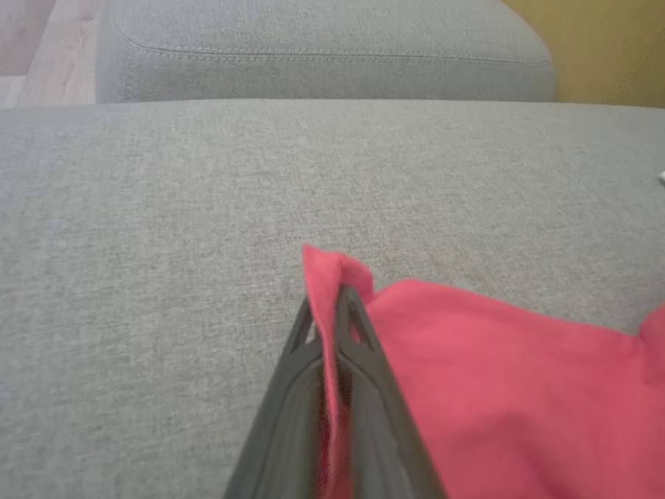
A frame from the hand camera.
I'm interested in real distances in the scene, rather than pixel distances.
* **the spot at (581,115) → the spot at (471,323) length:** 242 mm
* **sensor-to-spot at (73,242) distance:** 130 mm
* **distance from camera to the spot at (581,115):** 270 mm
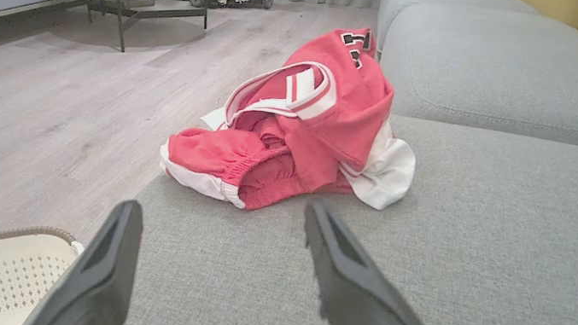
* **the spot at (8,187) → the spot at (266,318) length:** 929 mm
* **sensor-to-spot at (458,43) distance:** 994 mm
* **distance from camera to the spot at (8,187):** 905 mm
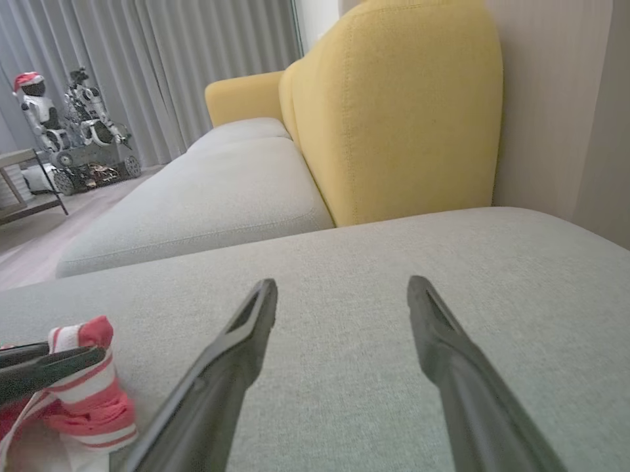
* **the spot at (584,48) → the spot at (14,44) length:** 4472 mm
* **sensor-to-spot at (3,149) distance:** 3157 mm
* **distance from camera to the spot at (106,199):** 2577 mm
